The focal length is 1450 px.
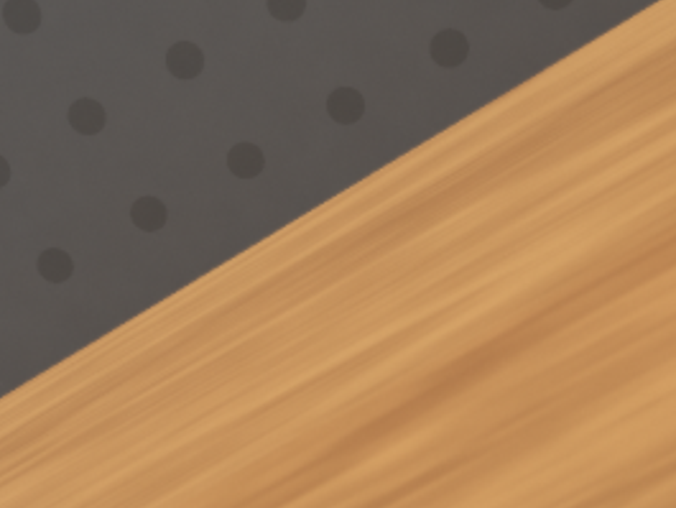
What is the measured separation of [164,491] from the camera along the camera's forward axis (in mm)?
123

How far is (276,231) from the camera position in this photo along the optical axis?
18.3cm

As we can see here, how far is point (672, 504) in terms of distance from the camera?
0.116m

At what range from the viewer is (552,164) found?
0.459 feet

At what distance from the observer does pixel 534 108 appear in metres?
0.162

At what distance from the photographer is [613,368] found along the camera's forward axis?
0.369ft
